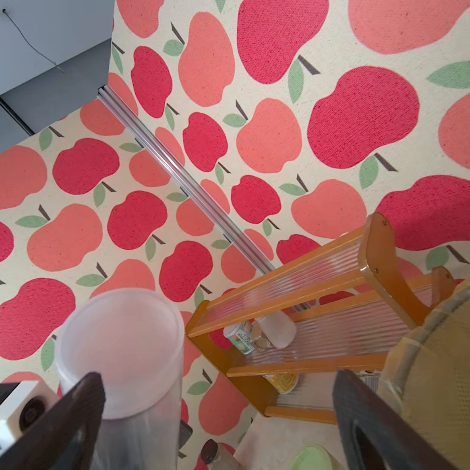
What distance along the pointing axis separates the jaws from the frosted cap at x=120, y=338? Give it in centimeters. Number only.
2.2
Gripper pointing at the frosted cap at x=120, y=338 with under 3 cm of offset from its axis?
No
